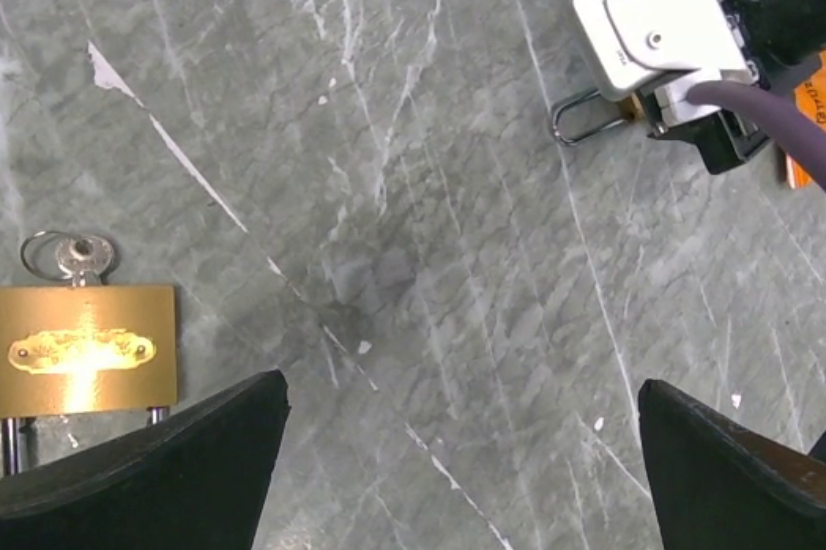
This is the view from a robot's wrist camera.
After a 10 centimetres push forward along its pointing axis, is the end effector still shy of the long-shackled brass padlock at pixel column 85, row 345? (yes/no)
No.
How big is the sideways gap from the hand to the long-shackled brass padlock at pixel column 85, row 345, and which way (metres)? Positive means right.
-0.152
